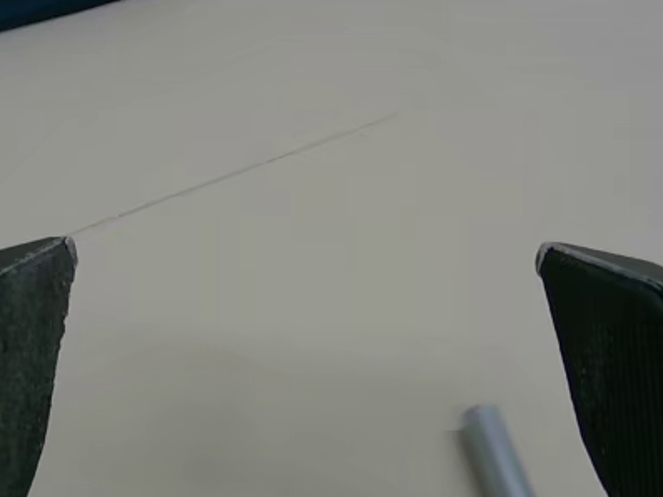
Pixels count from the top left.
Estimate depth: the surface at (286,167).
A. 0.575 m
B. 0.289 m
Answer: B.
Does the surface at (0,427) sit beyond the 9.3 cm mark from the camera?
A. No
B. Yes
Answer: A.
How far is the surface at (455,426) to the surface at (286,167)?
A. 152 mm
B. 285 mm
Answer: A.
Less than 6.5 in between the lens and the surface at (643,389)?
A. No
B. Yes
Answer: B.
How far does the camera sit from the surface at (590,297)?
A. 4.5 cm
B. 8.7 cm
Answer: B.
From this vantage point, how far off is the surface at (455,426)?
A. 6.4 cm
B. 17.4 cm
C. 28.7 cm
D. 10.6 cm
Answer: B.
